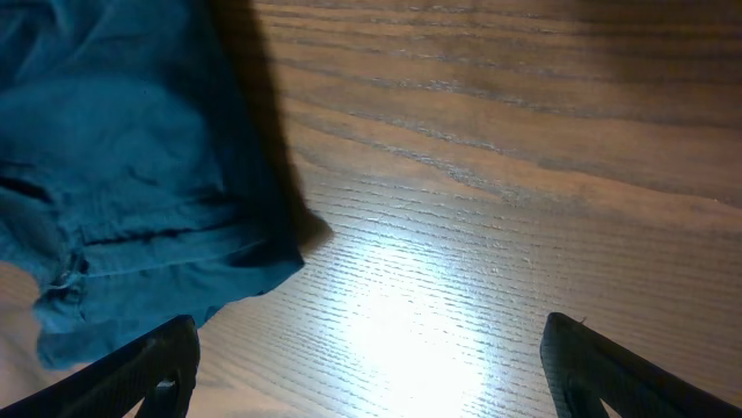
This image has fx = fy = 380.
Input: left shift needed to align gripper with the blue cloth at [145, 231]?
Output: Yes
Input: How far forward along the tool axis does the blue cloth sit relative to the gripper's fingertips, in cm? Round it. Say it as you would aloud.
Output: Eleven centimetres
